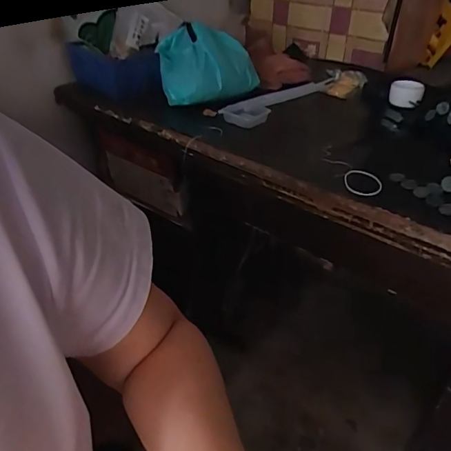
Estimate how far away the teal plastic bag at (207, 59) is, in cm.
88.2
